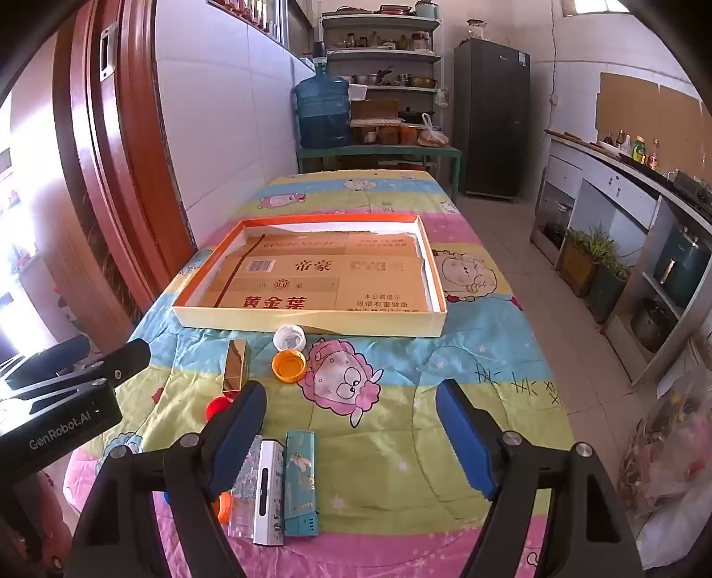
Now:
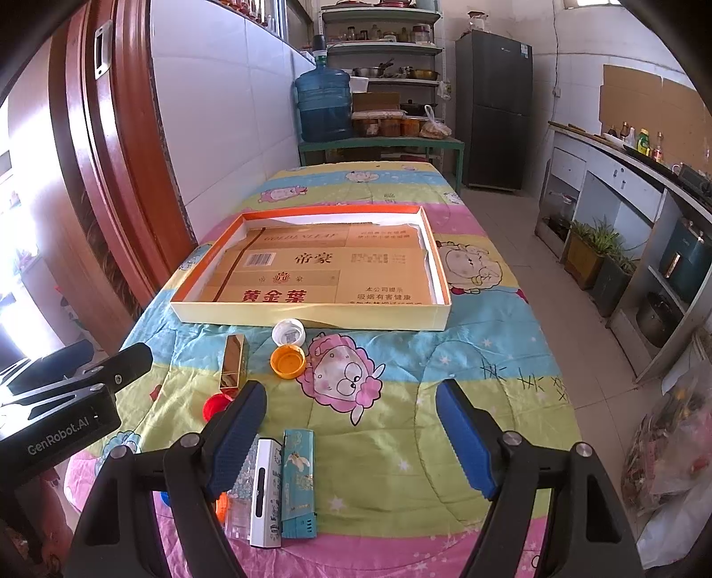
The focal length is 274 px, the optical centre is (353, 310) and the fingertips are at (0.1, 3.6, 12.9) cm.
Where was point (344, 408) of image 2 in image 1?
[344, 411]
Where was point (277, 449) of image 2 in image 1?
[280, 450]
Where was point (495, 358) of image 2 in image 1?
[490, 363]
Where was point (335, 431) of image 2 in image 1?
[336, 433]
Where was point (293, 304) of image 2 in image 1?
[293, 310]
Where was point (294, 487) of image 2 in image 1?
[296, 487]
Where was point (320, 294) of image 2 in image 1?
[320, 301]
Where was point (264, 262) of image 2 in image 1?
[265, 269]
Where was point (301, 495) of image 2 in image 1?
[303, 495]
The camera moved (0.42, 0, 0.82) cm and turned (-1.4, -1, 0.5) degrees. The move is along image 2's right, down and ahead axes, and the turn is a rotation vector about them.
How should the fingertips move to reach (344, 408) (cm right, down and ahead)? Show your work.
In image 1: (344, 411)
Lens distortion: small
With the camera's turn undone = (344, 411) rotated by (1.4, 1, -0.5) degrees = (350, 403)
Parallax in x = 350 - 344 = 6 px, too small to triangulate
Depth ≈ 20.5 cm
Right of the camera ≈ -0.7 cm
Down from the camera ≈ 7.7 cm
Offset = (right, down, depth) - fingertips = (-0.7, 7.7, 20.5) - (0.1, 3.6, 12.9) = (-0.8, 4.1, 7.6) cm
Between the fingers? no
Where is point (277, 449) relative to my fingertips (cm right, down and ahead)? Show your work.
In image 1: (280, 450)
Lens distortion: large, but it has little effect on this depth
With the camera's turn undone = (280, 450) rotated by (1.4, 1, -0.5) degrees = (287, 442)
Parallax in x = 287 - 277 = 10 px
Pixels from centre = 287 - 353 = -66 px
Depth = (focal length · move right - pixels from centre · move ahead) / parallax = (274 · 0.42 - (-66) · 0.82) / 10 = (115.08 - (-54.12)) / 10 = 169.2 / 10 = 16.9 cm
Right of the camera ≈ -5.4 cm
Down from the camera ≈ 9.7 cm
Offset = (right, down, depth) - fingertips = (-5.4, 9.7, 16.9) - (0.1, 3.6, 12.9) = (-5.5, 6.1, 4.0) cm
Between the fingers? no
